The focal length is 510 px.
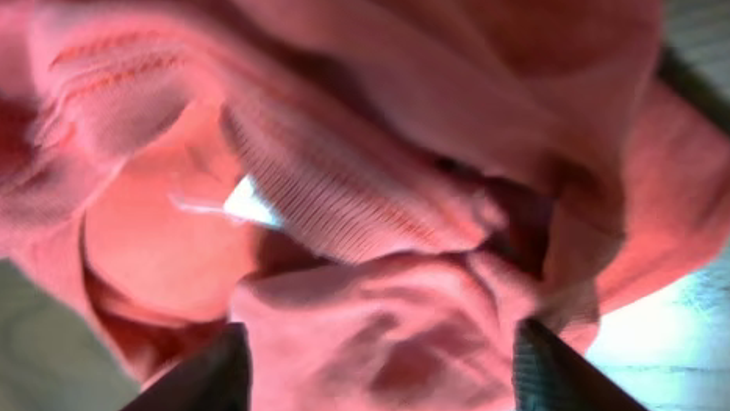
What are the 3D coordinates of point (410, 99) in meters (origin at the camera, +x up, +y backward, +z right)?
(0.021, -0.098, 0.009)

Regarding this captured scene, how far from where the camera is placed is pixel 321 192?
0.104m

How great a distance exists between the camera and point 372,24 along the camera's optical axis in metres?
0.095

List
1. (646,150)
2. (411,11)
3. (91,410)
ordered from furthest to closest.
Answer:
(91,410)
(646,150)
(411,11)

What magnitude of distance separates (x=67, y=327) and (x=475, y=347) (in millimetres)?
304

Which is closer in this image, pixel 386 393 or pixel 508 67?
pixel 508 67

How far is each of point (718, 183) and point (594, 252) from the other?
5.0 cm

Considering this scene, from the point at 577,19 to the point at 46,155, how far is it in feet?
0.434

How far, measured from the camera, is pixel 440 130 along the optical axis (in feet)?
0.328

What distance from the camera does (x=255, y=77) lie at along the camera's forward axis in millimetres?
99

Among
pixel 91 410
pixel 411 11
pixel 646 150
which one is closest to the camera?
pixel 411 11

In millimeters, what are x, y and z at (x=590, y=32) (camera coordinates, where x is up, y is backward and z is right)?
(38, -108, 50)

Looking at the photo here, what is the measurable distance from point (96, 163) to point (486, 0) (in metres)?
0.103

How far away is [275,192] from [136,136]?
0.042 metres

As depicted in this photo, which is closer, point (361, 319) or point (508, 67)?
point (508, 67)

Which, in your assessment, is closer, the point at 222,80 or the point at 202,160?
the point at 222,80

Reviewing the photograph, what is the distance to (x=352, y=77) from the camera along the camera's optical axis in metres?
0.098

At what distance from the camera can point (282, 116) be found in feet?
0.327

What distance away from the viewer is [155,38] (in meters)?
0.105

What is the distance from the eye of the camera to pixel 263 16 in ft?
0.315

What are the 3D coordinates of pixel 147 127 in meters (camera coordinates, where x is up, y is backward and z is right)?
(0.019, -0.121, -0.052)

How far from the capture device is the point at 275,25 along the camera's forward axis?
0.096 m

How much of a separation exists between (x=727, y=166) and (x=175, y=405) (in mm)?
137
